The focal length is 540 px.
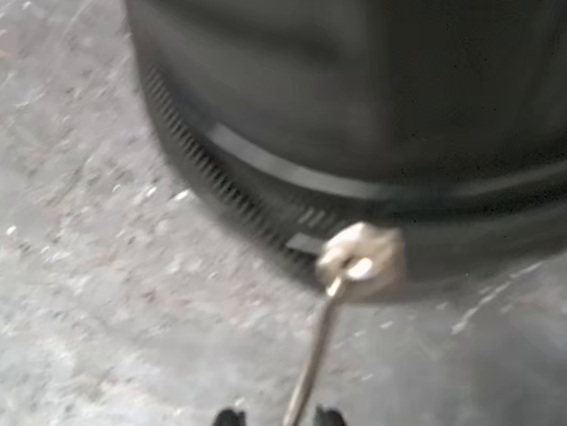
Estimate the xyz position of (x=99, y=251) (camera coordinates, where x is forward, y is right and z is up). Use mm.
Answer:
(222, -73, -13)

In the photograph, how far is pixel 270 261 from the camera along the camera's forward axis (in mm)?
208

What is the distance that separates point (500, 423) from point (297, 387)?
0.211ft

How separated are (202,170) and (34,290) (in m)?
0.079

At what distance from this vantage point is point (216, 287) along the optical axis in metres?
0.209

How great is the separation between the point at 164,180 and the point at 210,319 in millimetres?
57

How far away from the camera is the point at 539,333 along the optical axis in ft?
0.607

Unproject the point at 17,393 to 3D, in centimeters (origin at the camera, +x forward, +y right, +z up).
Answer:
(21.0, -9.6, -5.8)

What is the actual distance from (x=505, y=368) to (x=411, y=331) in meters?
0.031

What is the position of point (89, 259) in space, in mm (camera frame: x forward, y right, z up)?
(222, -77, -15)

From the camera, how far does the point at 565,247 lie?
188 millimetres

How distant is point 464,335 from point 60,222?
0.161m

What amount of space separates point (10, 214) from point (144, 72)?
0.079m

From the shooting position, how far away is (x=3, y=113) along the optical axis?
0.832 ft

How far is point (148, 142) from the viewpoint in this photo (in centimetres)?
23.5

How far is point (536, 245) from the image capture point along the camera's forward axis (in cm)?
18.5

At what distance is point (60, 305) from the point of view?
0.714 feet

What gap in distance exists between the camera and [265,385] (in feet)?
0.640
